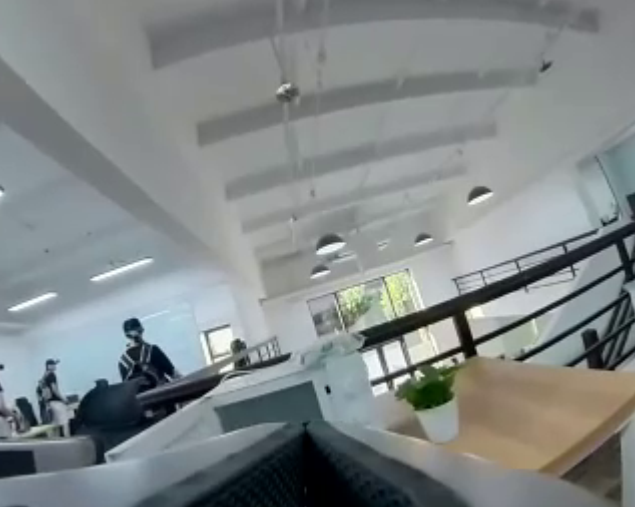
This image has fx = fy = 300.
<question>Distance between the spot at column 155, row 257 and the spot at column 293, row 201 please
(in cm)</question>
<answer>277.4 centimeters</answer>
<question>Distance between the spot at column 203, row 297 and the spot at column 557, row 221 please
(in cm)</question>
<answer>690.1 centimeters</answer>
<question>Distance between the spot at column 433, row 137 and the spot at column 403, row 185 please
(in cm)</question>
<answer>124.7 centimeters</answer>
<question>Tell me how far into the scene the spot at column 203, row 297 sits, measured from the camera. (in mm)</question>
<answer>5730 millimeters</answer>
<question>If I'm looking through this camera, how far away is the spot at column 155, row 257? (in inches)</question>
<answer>204.1 inches</answer>
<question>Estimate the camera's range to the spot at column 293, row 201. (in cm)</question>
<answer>558.4 centimeters</answer>
